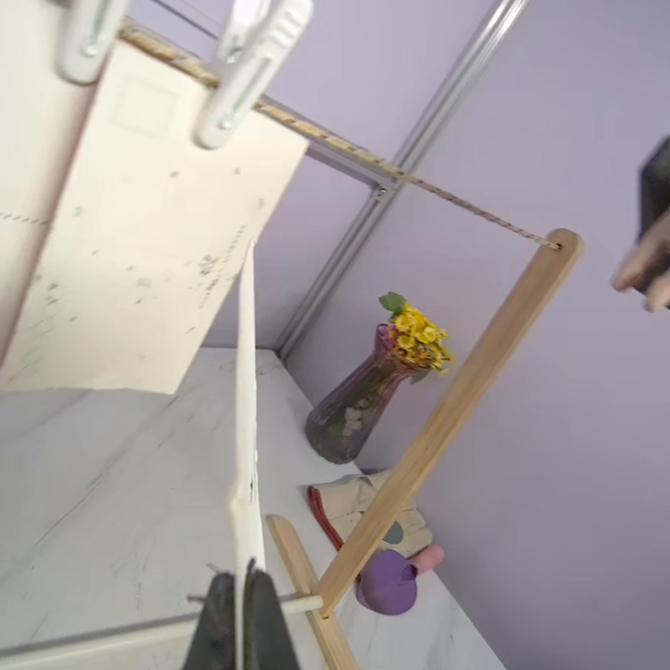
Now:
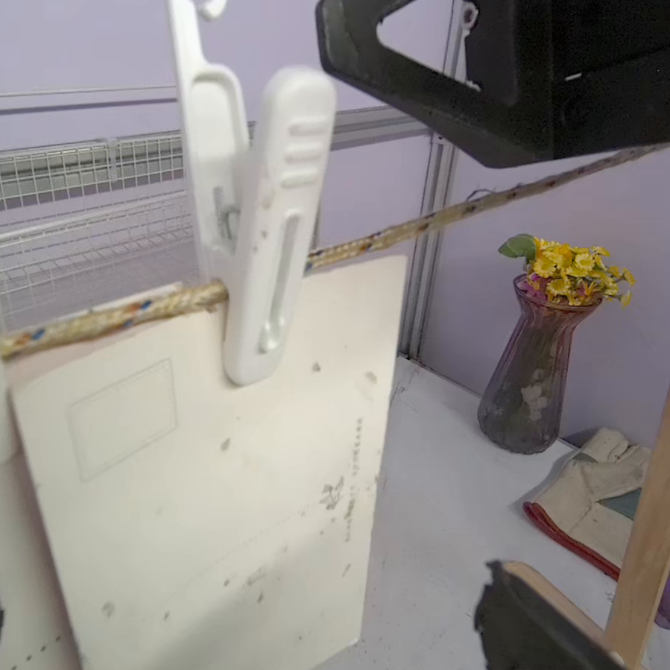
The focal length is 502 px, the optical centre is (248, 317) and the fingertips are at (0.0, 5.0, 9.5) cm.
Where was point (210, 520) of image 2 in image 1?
[144, 220]
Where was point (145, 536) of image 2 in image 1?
[113, 195]
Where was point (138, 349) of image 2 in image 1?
[167, 77]
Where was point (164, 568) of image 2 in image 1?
[109, 226]
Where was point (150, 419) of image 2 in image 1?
[153, 120]
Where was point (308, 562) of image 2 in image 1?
[173, 303]
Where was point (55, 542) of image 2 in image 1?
[82, 144]
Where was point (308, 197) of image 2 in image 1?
[279, 52]
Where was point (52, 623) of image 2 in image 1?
[43, 205]
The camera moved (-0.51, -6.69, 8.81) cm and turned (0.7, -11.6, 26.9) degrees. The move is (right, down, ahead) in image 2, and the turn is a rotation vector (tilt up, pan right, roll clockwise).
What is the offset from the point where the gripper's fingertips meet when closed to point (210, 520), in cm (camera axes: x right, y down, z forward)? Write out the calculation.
Same point in image 1: (144, 220)
Lens distortion: small
Corrected for the turn = (144, 220) rotated by (-0.7, 11.6, -26.9) degrees = (214, 262)
Disparity in y = 262 − 520 = -258 px
Pixels from centre = 262 − 317 = -55 px
Depth = (focal length × move down − pixels from centre × move ahead) ÷ disparity = (502 × (-6.69) − (-55) × 8.81) ÷ (-258) = (-3358.38 − (-484.55)) ÷ (-258) = -2873.83 ÷ (-258) = 11.1 cm
Right of the camera ≈ -0.8 cm
Down from the camera ≈ 4.3 cm
Offset = (right, down, depth) − fingertips = (-0.8, 4.3, 11.1) − (0.0, 5.0, 9.5) = (-0.8, -0.7, 1.6) cm
Between the fingers? no
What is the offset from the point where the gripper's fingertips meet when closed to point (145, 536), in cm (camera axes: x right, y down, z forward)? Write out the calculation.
Same point in image 1: (113, 195)
Lens distortion: small, but non-square pixels can throw off triangulation
Depth ≈ 10.9 cm
Right of the camera ≈ -2.2 cm
Down from the camera ≈ 4.5 cm
Offset = (right, down, depth) − fingertips = (-2.2, 4.5, 10.9) − (0.0, 5.0, 9.5) = (-2.2, -0.5, 1.4) cm
Between the fingers? maybe
